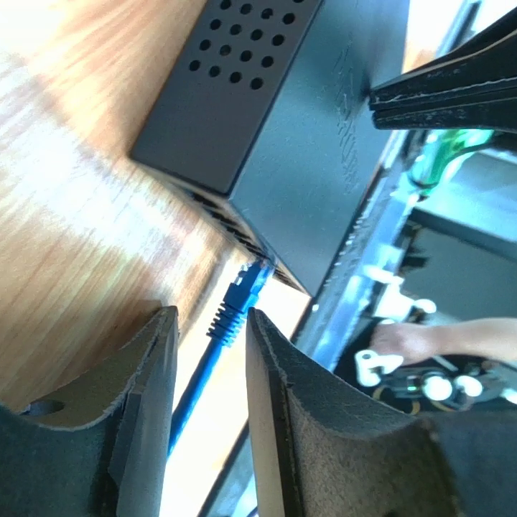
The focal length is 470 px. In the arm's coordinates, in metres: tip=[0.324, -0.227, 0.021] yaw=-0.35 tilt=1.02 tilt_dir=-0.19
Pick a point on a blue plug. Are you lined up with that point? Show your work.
Blue plug: at (237, 299)
Spot straight below the gripper: (177, 306)
Offset right in the image ≈ 0.017 m
Offset up in the image ≈ -0.005 m
Image right, in the arm's axes = (cos(yaw), sin(yaw)) = (cos(-0.35), sin(-0.35)) = (0.939, -0.343)
Image up, in the arm's axes = (-sin(yaw), cos(yaw)) = (0.343, 0.939)
Move = offset right × image right + offset up × image up = 0.017 × (0.939, -0.343) + (-0.005) × (0.343, 0.939) = (0.014, -0.011) m
Target = tip + move = (0.324, -0.227) + (0.014, -0.011) = (0.338, -0.238) m
Length of the move = √(0.014² + (-0.011)²) = 0.018 m
Lined up (within 0.02 m)? 0.018 < 0.02, so yes
